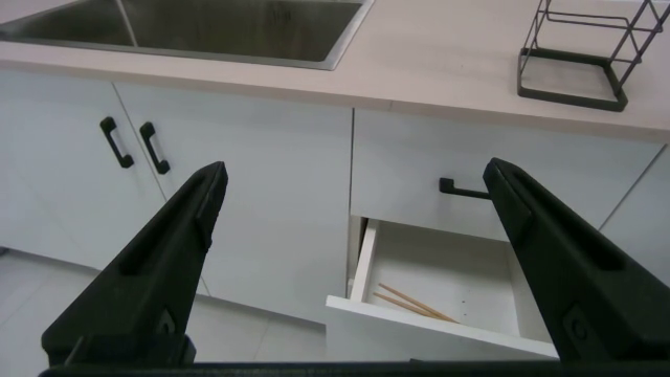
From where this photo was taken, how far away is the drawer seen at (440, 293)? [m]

approximately 0.695 m

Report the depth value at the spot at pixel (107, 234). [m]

approximately 0.861 m

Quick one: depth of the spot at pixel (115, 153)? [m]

approximately 0.618 m

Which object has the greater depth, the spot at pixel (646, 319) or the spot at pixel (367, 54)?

the spot at pixel (367, 54)

